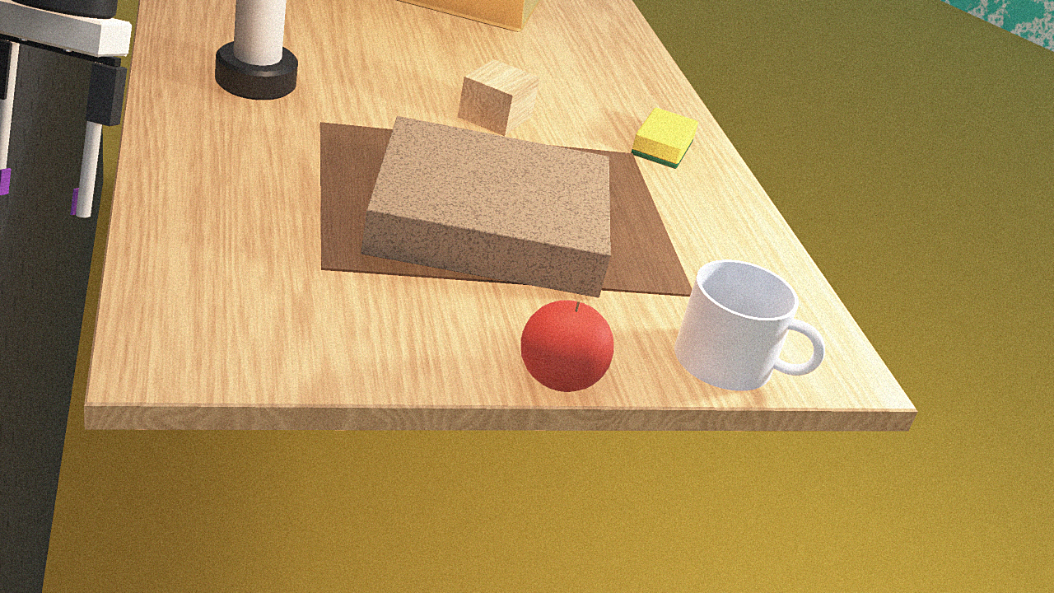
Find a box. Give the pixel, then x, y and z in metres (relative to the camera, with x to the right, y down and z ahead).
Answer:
[492, 207], at (-0.033, -0.084, 1.129)

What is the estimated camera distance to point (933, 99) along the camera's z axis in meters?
3.420

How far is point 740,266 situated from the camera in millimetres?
1082

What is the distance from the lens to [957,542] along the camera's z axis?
1.874m

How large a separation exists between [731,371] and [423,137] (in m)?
0.405

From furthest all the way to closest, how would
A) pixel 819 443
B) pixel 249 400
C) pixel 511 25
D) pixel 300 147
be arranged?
pixel 819 443
pixel 511 25
pixel 300 147
pixel 249 400

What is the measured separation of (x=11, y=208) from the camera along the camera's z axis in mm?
1122

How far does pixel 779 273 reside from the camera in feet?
4.045

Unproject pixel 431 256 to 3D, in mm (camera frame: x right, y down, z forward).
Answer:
(-89, -37, 1109)

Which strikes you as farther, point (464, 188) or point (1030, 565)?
point (1030, 565)

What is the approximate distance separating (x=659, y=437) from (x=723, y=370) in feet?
3.033

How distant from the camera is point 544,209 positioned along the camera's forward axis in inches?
45.08

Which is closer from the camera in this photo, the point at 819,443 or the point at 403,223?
the point at 403,223

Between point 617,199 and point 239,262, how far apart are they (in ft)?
1.393

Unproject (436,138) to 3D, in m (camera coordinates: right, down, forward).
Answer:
(-0.092, -0.161, 1.223)

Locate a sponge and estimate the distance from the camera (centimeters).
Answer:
(664, 137), 138.0 centimeters

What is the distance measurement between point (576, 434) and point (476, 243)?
870 millimetres

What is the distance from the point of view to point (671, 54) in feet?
10.909

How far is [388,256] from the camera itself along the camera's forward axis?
1.112m
